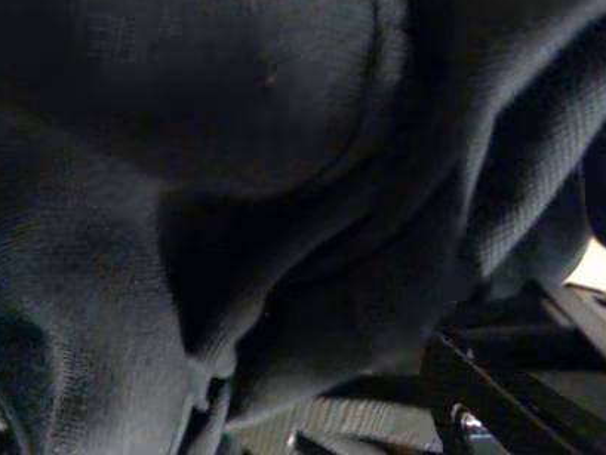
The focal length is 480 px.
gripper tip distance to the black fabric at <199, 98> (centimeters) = 5
